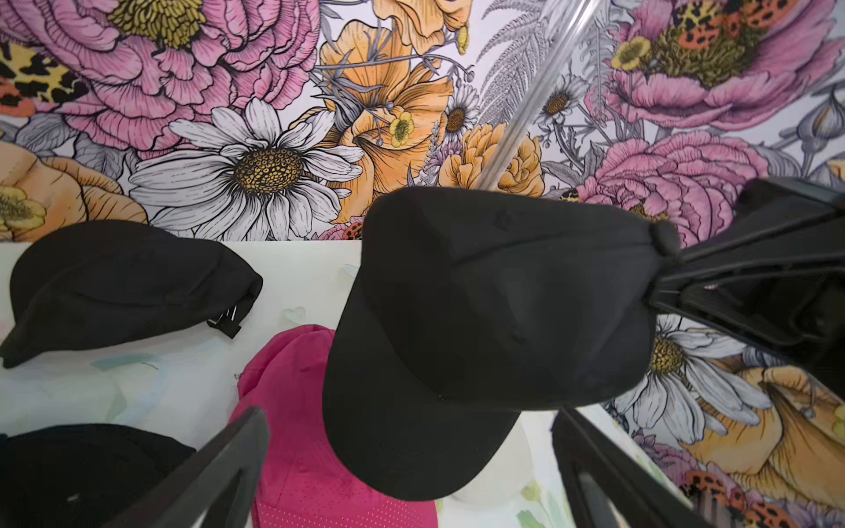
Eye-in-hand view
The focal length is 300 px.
If you sort the black cap at pixel (110, 283) and the hot pink cap at pixel (309, 493) by negative x ascending, which is at index 0, the black cap at pixel (110, 283) or the hot pink cap at pixel (309, 493)?
The hot pink cap

Would a small rightward shift of the gripper, as seen by the wrist camera, take it away from or toward the black cap at pixel (110, 283)?
Away from

From the camera's view, which side of the hot pink cap at pixel (309, 493), left or right, is nearer to the gripper?
Right

